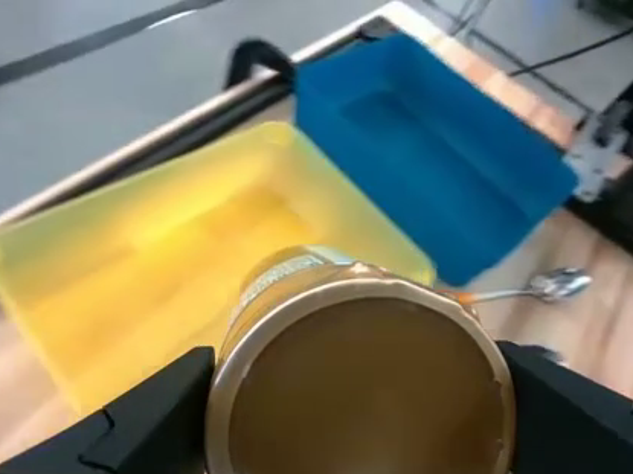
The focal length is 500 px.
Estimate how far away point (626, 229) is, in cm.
55.4
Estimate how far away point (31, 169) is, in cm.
144.3
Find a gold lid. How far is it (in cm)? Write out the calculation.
Location: (359, 418)
Opposite edges: (208, 413), (513, 413)
Size in pixels = 513 − 208 = 305 px
Physical size ≈ 5.4 cm
Distance from the camera = focal length × physical size / size in pixels = 500 × 5.4 / 305 = 8.9 cm
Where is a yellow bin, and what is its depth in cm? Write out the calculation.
Location: (115, 273)
Opposite edges: (19, 327), (364, 196)
Size in pixels = √((364 − 19)² + (327 − 196)²) = 369 px
Physical size ≈ 26.8 cm
Distance from the camera = focal length × physical size / size in pixels = 500 × 26.8 / 369 = 36.3 cm
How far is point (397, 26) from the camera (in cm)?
66.3
